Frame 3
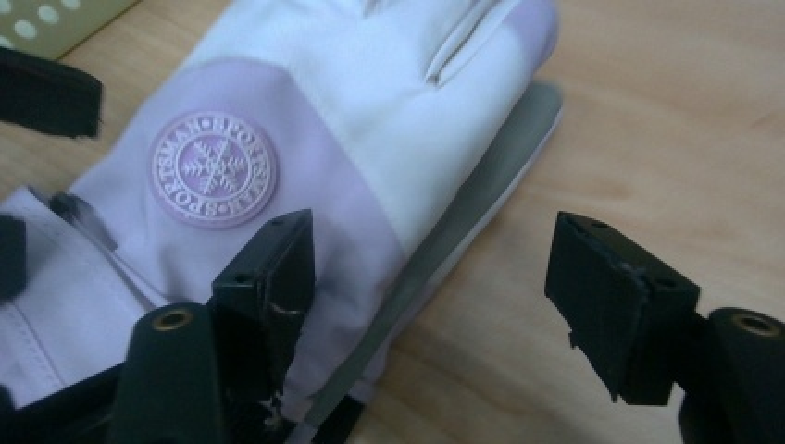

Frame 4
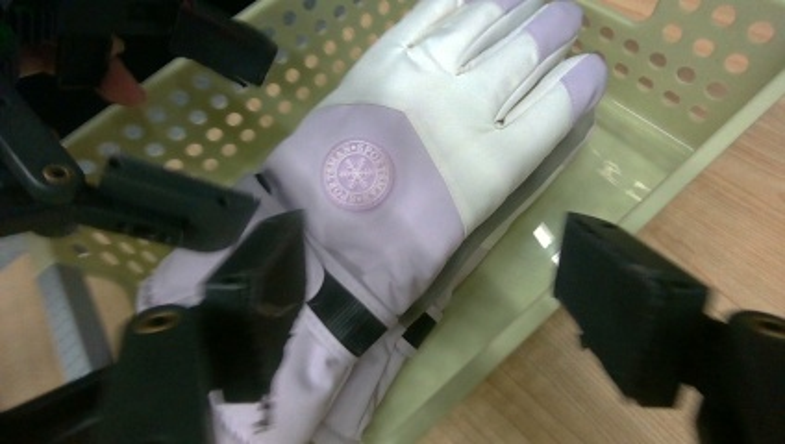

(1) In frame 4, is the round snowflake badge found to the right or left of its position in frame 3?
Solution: Right.
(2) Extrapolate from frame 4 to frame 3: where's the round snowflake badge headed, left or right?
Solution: Left.
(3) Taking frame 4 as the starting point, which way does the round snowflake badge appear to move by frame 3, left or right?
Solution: Left.
